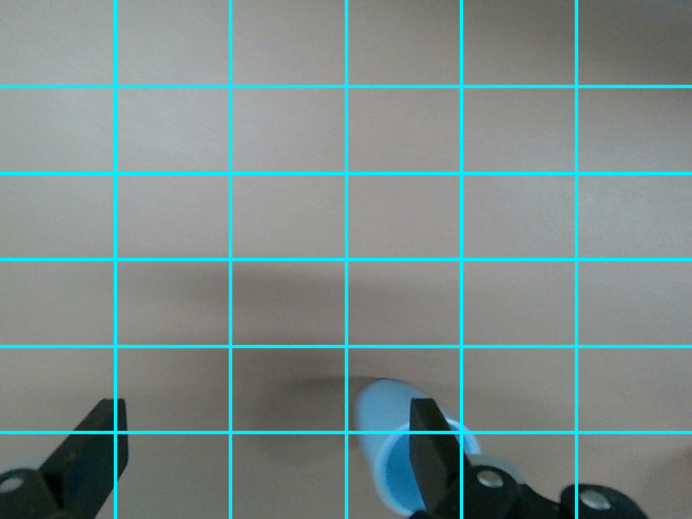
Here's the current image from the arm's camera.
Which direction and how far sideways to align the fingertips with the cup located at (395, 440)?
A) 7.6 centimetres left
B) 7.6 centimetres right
B)

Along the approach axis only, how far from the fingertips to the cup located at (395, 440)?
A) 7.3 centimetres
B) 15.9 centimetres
B)

